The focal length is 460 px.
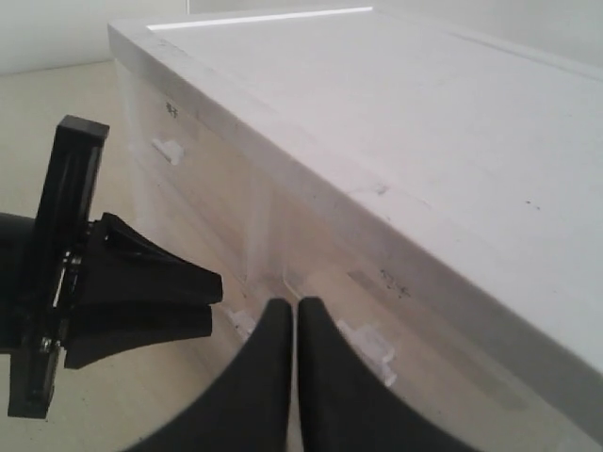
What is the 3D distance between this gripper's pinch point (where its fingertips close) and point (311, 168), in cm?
8.0

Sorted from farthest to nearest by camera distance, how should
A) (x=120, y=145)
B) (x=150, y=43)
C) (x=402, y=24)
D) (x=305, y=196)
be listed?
(x=120, y=145)
(x=402, y=24)
(x=150, y=43)
(x=305, y=196)

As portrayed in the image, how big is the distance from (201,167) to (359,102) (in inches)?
4.02

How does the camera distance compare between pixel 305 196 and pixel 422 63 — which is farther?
pixel 422 63

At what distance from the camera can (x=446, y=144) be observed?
217mm

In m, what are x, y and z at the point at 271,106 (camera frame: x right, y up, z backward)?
(-0.014, 0.048, -0.228)

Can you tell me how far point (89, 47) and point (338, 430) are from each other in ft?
3.130

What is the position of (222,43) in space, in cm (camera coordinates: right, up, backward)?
(-5.0, 10.5, -30.4)

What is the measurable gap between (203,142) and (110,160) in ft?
1.355

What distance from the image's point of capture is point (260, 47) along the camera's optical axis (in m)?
0.308

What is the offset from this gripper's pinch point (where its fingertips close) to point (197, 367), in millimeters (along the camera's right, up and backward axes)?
(-81, -98, -251)

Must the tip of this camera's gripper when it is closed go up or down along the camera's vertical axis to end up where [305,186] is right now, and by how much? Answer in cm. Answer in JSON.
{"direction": "up", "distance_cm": 3.9}

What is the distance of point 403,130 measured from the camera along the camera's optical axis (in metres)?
0.226

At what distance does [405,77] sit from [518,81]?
7.7 centimetres

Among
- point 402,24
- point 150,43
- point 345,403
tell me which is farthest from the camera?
point 402,24

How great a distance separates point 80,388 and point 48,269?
200 millimetres

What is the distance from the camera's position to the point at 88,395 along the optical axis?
13.53 inches

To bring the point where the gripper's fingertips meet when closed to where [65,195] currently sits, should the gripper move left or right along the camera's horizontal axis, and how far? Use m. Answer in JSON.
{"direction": "left", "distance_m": 0.093}

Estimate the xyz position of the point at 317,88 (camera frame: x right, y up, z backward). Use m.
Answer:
(0.010, 0.064, -0.257)

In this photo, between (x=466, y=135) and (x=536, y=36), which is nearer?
(x=466, y=135)

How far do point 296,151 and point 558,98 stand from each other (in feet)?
0.614

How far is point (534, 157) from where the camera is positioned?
21.4 cm

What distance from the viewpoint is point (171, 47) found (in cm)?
27.1

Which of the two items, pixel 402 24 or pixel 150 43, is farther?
pixel 402 24

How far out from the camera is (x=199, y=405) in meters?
0.071

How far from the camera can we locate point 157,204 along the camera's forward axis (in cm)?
35.4

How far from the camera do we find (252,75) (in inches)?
10.36
